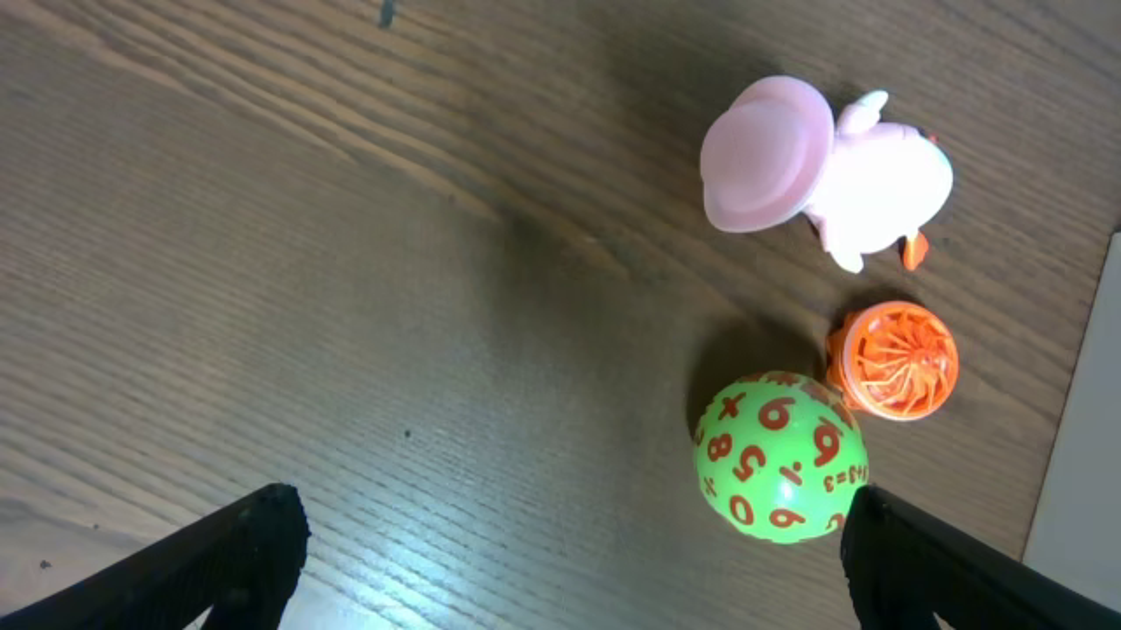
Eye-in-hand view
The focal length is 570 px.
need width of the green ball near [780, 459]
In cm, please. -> I'd say 6.2 centimeters.
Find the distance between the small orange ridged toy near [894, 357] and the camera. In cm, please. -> Approximately 24.4 centimeters.
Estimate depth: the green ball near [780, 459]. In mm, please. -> 199 millimeters.
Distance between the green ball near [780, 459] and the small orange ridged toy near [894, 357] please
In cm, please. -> Approximately 8.7 centimeters.
